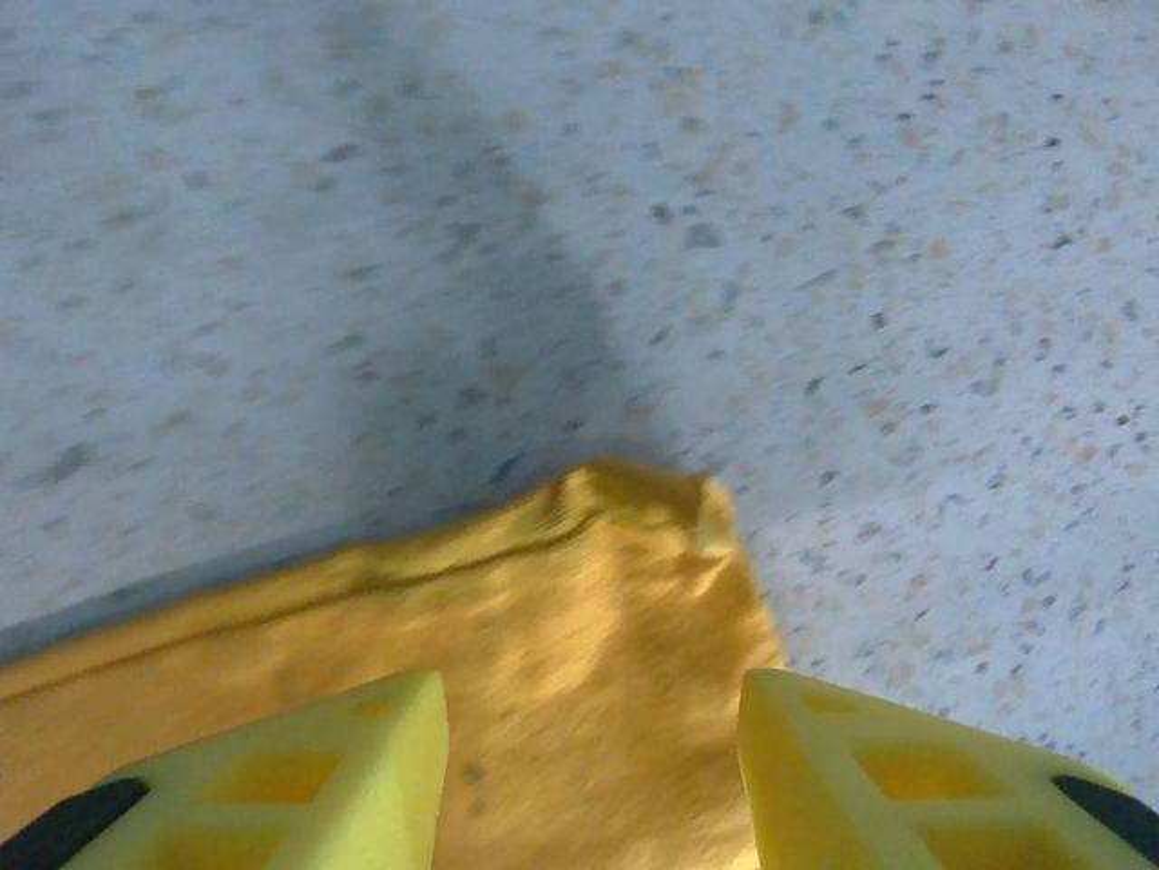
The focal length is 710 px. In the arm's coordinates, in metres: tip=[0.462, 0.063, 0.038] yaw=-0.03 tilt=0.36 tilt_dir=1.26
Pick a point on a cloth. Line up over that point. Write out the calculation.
Cloth: at (589, 617)
Going straight down, the gripper lands at: (577, 640)
Error right in the picture ≈ 0.002 m
Error up in the picture ≈ 0.004 m
Picture right, in the arm's axes = (cos(yaw), sin(yaw)) = (cos(-0.03), sin(-0.03)) = (1.000, -0.030)
Picture up, in the arm's axes = (-sin(yaw), cos(yaw)) = (0.030, 1.000)
Move = error right * picture right + error up * picture up = 0.002 * (1.000, -0.030) + 0.004 * (0.030, 1.000) = (0.002, 0.004) m
Target = tip + move = (0.462, 0.063) + (0.002, 0.004) = (0.464, 0.067) m
Length of the move = sqrt(0.002^2 + 0.004^2) = 0.004 m
Already lined up (within 0.02 m)? 0.004 < 0.02, so yes
